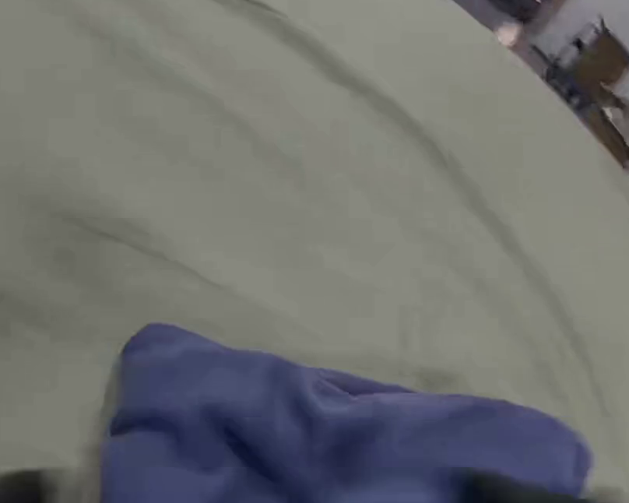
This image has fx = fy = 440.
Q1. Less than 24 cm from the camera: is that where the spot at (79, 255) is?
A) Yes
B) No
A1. A) Yes

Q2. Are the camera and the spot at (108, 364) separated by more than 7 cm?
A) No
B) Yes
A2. B) Yes

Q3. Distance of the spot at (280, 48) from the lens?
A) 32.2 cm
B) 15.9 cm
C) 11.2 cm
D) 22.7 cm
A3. A) 32.2 cm

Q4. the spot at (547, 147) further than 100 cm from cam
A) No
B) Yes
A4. A) No

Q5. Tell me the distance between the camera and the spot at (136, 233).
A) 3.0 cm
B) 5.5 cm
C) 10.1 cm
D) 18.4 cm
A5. D) 18.4 cm

